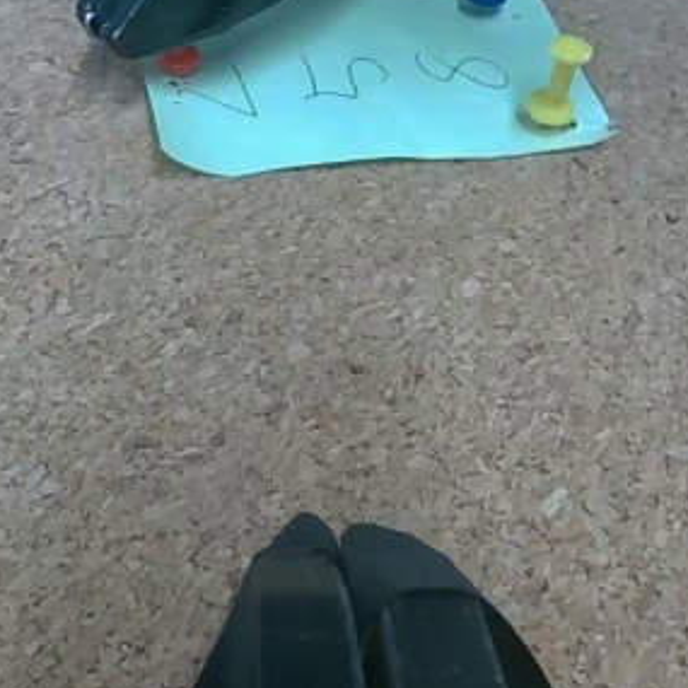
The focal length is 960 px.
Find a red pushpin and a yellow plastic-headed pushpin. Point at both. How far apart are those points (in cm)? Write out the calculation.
Red pushpin: pixel (182, 61), depth ≈ 16.0 cm
Yellow plastic-headed pushpin: pixel (546, 107), depth ≈ 15.1 cm
Gap across the image ≈ 6.0 cm
Depth gap = 16.0 - 15.1 = 0.9 cm
Distance = √(gap across the image² + depth gap²) = √(6.0² + 0.9²) = 6.1 cm
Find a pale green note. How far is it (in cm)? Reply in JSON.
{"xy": [344, 73], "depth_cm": 16.0}
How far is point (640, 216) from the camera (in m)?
0.142
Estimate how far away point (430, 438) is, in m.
0.116
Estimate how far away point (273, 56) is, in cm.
16.2
